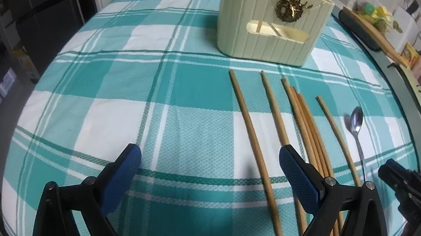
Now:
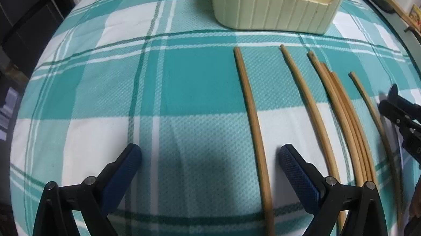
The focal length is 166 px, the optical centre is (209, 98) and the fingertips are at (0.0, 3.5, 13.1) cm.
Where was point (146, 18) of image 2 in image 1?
[165, 36]
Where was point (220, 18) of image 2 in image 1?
[221, 47]
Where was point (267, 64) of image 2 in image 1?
[248, 83]
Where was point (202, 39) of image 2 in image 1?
[206, 60]
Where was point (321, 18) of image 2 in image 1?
[297, 54]
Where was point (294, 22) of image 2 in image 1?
[276, 55]
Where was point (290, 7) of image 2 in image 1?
[272, 44]
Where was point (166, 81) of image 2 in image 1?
[177, 84]
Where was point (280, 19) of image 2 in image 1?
[264, 52]
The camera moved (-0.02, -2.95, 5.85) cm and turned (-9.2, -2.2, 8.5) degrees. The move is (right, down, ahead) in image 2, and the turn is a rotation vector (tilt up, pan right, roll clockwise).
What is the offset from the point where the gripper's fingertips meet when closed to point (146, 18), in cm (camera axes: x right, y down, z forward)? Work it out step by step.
Same point in image 1: (165, 36)
Lens distortion: too large to triangulate
Estimated depth ≈ 18.6 cm
Right of the camera ≈ -8.2 cm
Down from the camera ≈ -10.5 cm
Offset = (right, down, depth) - fingertips = (-8.2, -10.5, 18.6) - (0.0, 3.5, 13.1) = (-8.2, -14.0, 5.5) cm
Would the fingertips close on that exact spot? no
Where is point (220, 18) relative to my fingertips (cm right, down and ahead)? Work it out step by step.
Same point in image 1: (221, 47)
Lens distortion: small
Corrected for the turn = (221, 47) rotated by (9.2, 2.2, -8.5) degrees = (218, 14)
Parallax in y = 14 - 18 = -4 px, too small to triangulate
Estimated depth ≈ 16.5 cm
Right of the camera ≈ 1.3 cm
Down from the camera ≈ -8.7 cm
Offset = (right, down, depth) - fingertips = (1.3, -8.7, 16.5) - (0.0, 3.5, 13.1) = (1.3, -12.2, 3.4) cm
Would the fingertips close on that exact spot? no
